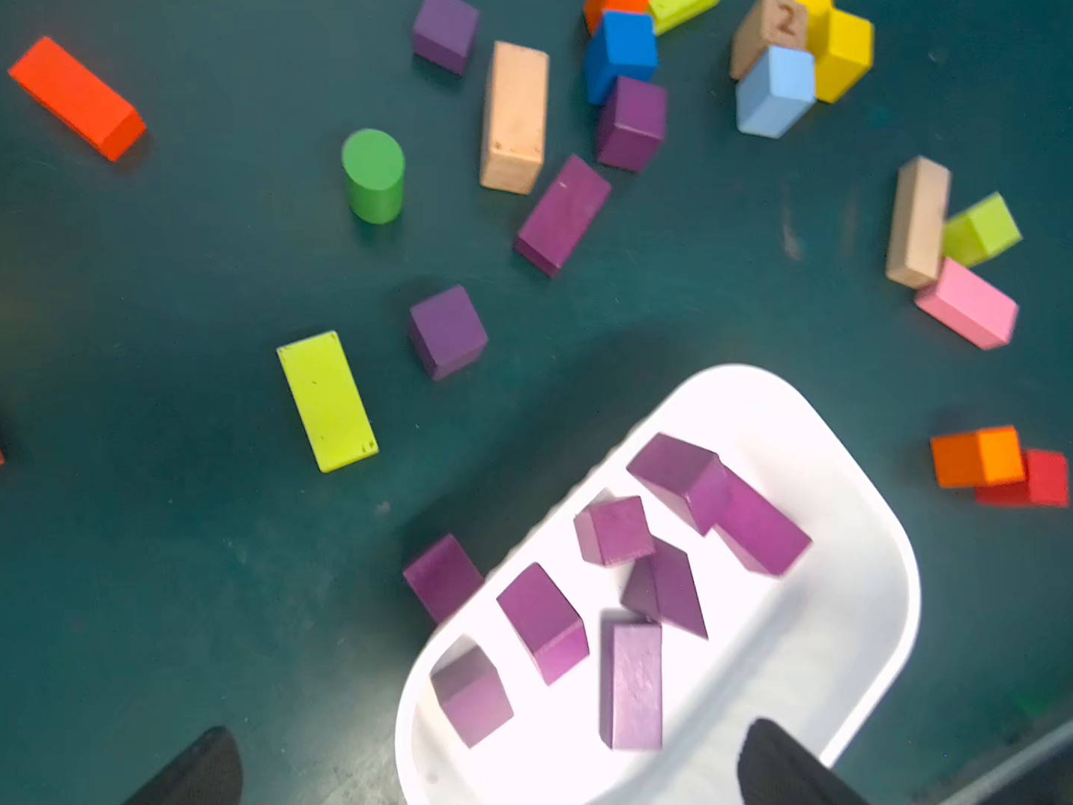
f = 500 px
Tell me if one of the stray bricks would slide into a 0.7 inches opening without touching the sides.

Nope

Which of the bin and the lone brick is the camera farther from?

The bin

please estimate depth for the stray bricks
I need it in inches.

11 inches

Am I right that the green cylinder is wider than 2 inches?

Nope

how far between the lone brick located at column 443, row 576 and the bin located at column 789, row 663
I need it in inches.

8 inches

